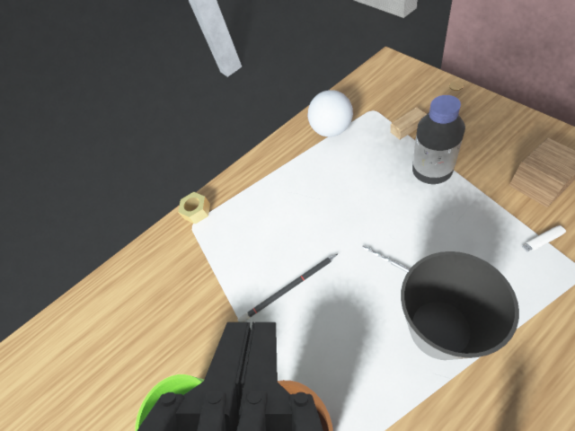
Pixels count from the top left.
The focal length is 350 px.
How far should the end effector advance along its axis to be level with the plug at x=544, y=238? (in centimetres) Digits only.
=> 22.6
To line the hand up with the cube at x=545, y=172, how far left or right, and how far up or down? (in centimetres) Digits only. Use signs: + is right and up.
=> 29.5, 3.2
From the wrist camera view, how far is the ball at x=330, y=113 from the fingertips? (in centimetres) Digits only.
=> 39.0
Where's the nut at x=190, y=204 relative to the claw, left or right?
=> left
